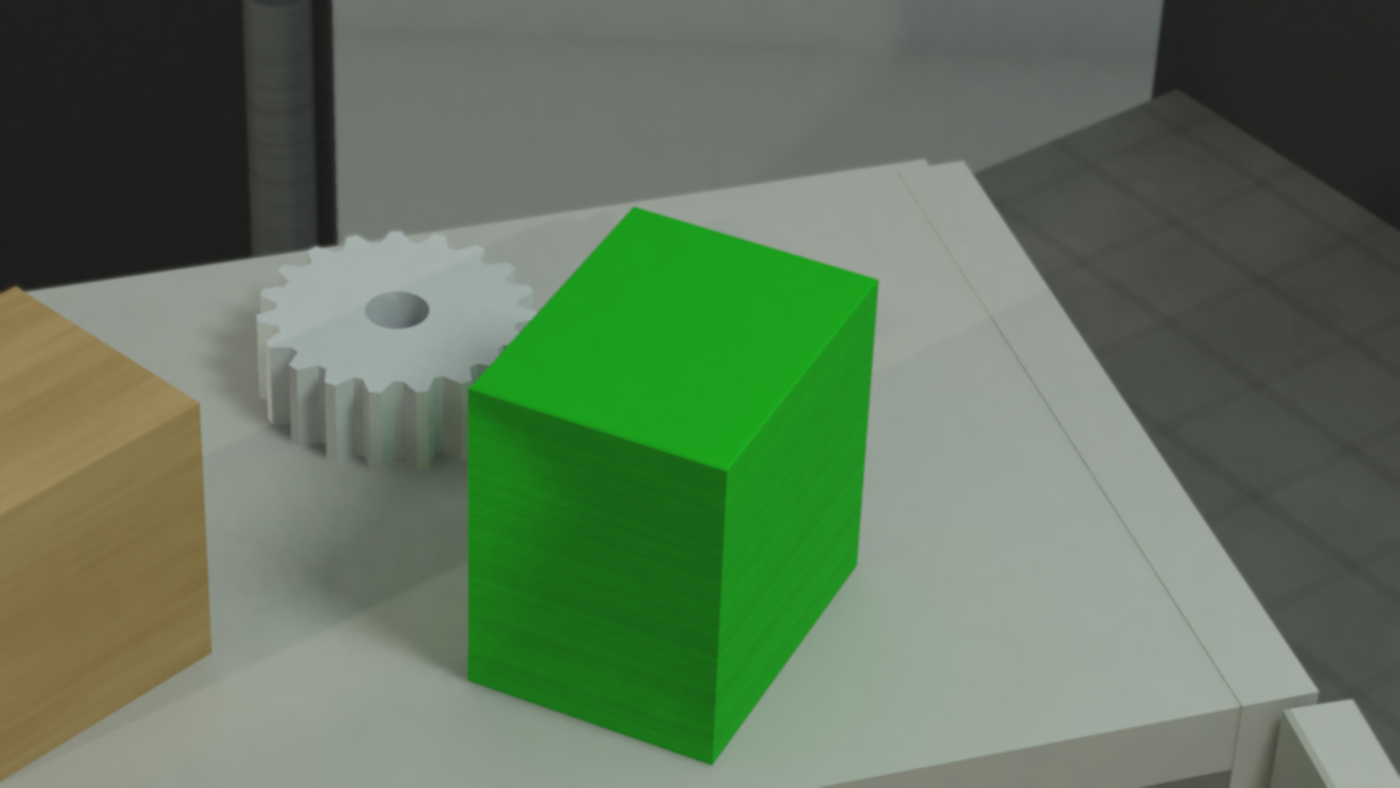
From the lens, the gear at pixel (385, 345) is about 785 millimeters away.
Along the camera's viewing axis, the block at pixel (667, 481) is 684 millimeters out.
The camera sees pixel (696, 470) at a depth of 680 millimeters.
